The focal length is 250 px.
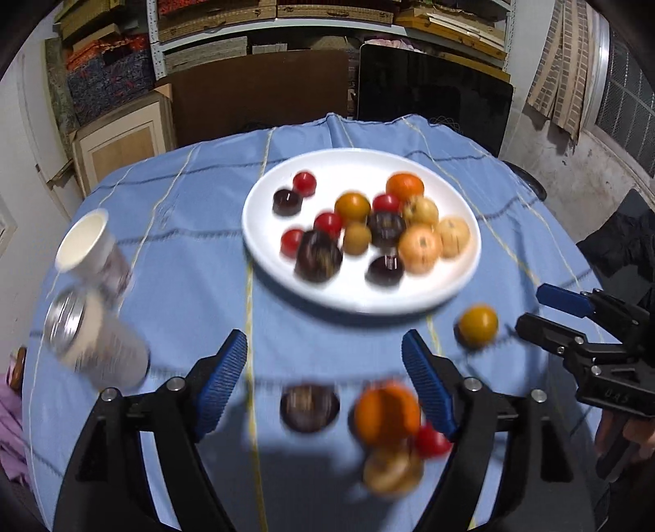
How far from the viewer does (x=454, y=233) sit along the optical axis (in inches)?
8.74

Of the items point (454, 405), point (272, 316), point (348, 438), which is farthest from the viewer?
point (272, 316)

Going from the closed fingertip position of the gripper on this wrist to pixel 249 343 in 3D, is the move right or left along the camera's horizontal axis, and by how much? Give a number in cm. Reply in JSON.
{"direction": "left", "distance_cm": 6.1}

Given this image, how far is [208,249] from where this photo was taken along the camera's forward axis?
0.25 meters

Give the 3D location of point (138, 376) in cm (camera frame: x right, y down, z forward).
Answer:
(-15.7, 9.0, 15.6)

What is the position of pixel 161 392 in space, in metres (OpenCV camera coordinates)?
(-0.054, 0.041, 0.063)

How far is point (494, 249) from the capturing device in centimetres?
26.9

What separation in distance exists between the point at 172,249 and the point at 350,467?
27.8 cm

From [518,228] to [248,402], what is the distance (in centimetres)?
38.1

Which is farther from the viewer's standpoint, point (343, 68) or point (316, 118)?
point (316, 118)

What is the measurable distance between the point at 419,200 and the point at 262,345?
8.18 inches

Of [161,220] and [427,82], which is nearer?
[161,220]

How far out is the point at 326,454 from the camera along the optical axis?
0.14m

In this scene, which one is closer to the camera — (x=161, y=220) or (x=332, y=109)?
(x=161, y=220)

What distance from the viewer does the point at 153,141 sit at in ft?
2.80

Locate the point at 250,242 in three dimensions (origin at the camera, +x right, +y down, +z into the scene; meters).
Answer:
(-0.064, -0.024, 0.214)

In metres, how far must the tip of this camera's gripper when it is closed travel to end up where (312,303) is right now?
0.09

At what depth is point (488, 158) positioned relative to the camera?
410 mm

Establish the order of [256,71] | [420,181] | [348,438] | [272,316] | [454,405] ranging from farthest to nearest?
[256,71] → [420,181] → [272,316] → [348,438] → [454,405]

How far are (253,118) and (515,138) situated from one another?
5.182ft

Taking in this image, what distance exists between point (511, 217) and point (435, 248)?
7.85 inches

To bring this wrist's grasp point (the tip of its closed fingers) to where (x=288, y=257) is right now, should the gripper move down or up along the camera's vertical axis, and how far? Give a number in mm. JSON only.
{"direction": "up", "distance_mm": 46}

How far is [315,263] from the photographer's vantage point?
0.667ft

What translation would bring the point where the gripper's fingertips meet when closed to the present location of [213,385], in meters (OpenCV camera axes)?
(-0.038, 0.006, -0.054)

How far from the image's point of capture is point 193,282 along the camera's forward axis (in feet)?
0.74

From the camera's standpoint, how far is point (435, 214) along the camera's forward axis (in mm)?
239

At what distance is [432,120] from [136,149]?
1474 millimetres
